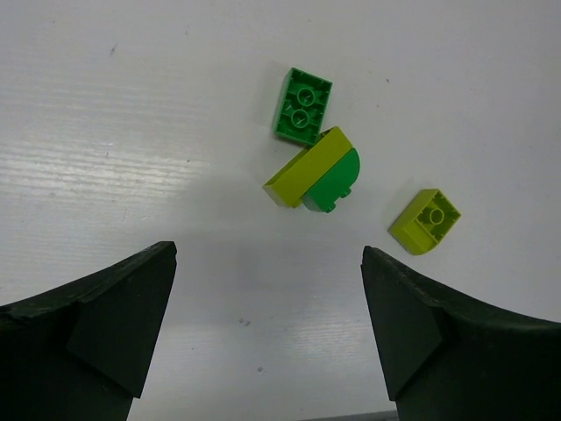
Prompt: To drag a cursor across this photo from the green curved brick @ 334,186 to the small bright green plastic brick @ 429,217, which way would you move the mouse, left or right?
Response: right

Prompt: Packing a shelf left to right in the order shown in the photo, does the small bright green plastic brick @ 429,217 go in before or after the green curved brick @ 334,186?
Response: after

